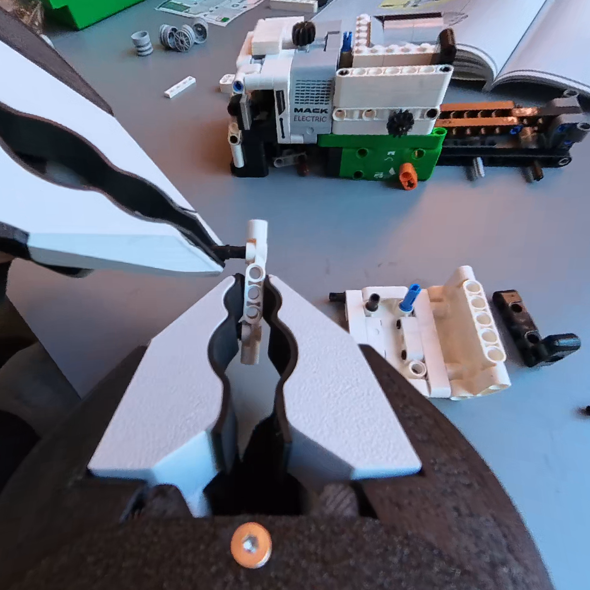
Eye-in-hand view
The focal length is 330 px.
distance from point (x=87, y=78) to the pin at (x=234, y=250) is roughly 33.5 cm
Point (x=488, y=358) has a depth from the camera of 14.0 cm.
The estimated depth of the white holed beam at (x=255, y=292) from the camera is 12.8 cm.
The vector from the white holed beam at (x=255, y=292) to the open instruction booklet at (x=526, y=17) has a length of 35.2 cm.
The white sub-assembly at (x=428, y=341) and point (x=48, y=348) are 19.6 cm apart.
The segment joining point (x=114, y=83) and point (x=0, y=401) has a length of 32.9 cm.
